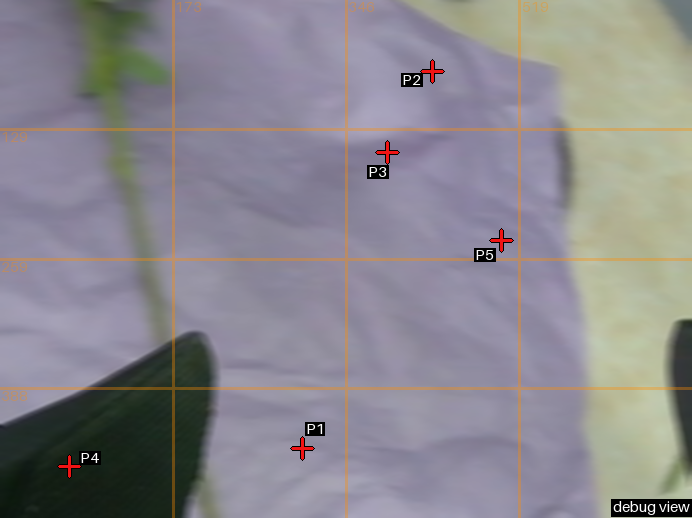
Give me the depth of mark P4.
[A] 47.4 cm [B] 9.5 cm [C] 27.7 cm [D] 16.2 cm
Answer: B
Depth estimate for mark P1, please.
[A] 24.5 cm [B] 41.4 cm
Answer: B
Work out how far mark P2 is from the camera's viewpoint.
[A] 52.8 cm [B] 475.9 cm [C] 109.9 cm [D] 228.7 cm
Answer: A
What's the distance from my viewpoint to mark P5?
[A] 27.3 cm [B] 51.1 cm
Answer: B
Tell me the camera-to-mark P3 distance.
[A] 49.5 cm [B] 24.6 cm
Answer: A
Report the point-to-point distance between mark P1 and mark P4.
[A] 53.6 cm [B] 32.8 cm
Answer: B
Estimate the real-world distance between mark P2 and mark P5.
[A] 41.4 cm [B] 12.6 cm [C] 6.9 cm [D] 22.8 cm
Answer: B
